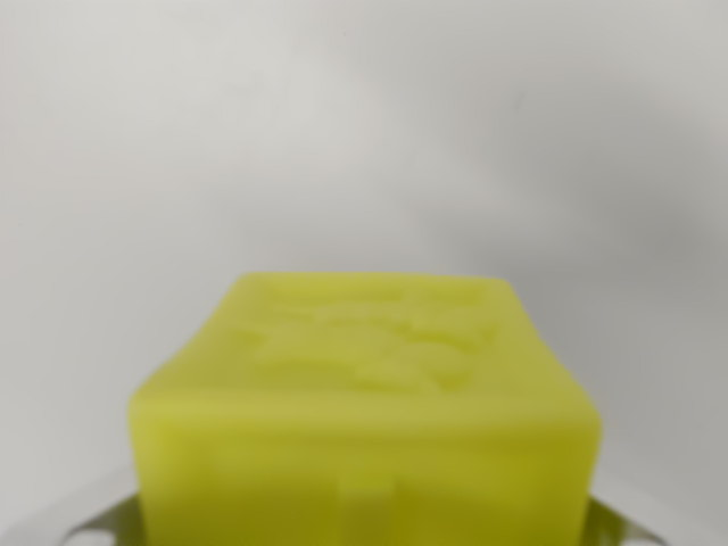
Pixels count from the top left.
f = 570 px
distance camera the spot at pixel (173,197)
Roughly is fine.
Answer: 244 mm
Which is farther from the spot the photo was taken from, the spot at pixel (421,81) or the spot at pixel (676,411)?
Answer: The spot at pixel (676,411)
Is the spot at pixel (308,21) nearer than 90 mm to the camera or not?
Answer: No
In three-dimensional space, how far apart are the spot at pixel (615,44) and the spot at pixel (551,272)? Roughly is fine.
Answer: 94 mm
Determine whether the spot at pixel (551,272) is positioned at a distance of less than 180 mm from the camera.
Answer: No
